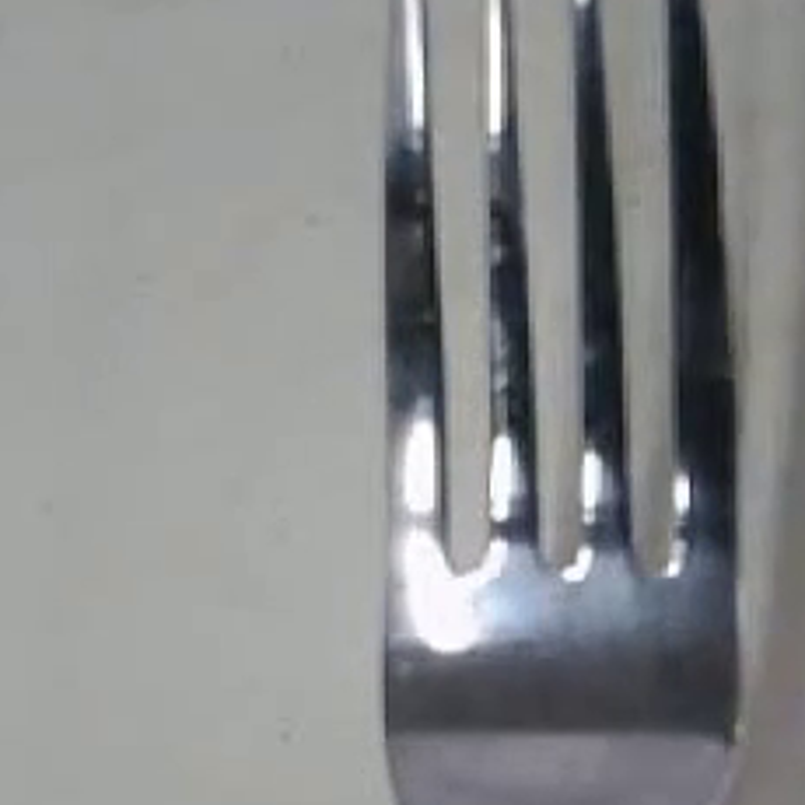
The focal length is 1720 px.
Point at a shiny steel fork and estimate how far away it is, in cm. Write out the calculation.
Position in the image: (558, 698)
Edge pixels: (386, 696), (736, 696)
Apparent size = 736 - 386 = 350 px
Physical size: about 2.5 cm
Distance = focal length * physical size / apparent size = 1720 * 2.5 / 350 = 12.3 cm
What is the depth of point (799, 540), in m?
0.162
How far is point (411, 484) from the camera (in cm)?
12.5
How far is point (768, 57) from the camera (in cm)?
16.8
